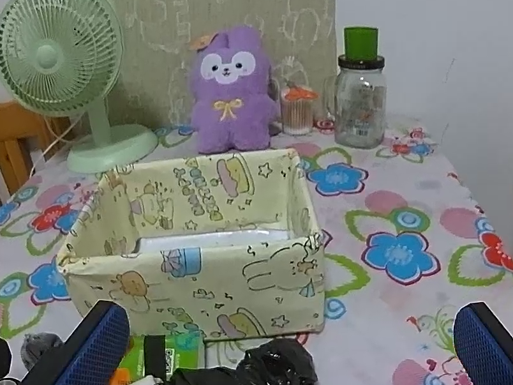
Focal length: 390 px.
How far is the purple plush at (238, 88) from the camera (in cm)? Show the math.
Real size ≈ 12.7 cm
Edges: (192, 92), (268, 86)
Size in pixels = √((268 - 192)² + (92 - 86)²) = 76 px
Distance = focal length × real size / size in pixels = 390 × 12.7 / 76 = 65.2 cm
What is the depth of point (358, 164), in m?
0.574
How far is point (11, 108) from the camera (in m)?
0.688
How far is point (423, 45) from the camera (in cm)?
67.2
